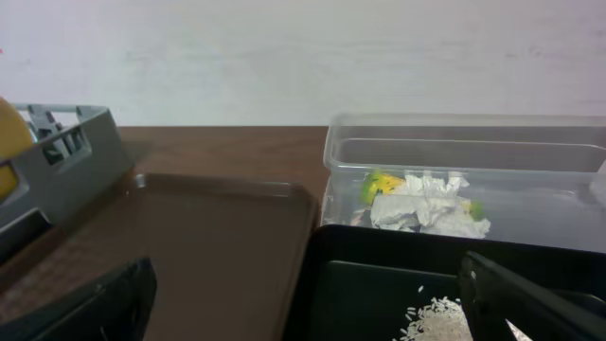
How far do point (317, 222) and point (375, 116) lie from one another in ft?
1.03

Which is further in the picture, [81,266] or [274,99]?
[274,99]

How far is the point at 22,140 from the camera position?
1.144ft

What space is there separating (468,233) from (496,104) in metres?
0.38

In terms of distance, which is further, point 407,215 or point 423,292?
point 407,215

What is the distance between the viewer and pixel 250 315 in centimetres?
26.6

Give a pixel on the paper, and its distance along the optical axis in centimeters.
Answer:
[421, 203], 32.6 centimeters

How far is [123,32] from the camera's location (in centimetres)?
57.3

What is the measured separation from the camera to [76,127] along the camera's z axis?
414 mm

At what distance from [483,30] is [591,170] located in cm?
27.9

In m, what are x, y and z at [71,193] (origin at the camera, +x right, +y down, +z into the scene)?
(-0.305, 0.033, 0.406)

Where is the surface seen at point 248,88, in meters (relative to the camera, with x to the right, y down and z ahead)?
(-0.101, -0.158, 0.602)

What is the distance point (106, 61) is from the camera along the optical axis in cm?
60.4

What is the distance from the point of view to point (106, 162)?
18.20 inches

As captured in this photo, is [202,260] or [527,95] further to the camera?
[527,95]

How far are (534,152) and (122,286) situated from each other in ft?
1.43

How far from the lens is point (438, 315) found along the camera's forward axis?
25.7cm

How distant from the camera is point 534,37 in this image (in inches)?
19.76
